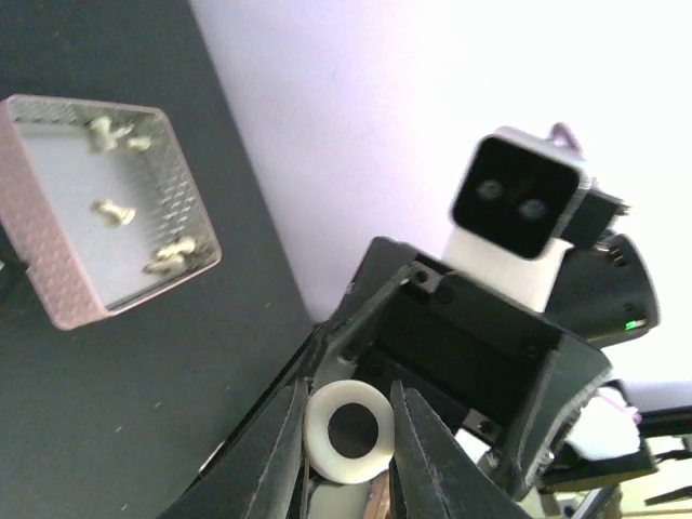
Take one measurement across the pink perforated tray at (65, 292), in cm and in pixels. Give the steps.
Physical size ≈ 18.5 cm
Edges: (53, 97), (139, 303)
Apparent size = sqrt((139 - 53)^2 + (303 - 97)^2) = 223 px
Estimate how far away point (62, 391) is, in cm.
31.9
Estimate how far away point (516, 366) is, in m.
0.174
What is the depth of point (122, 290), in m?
0.392
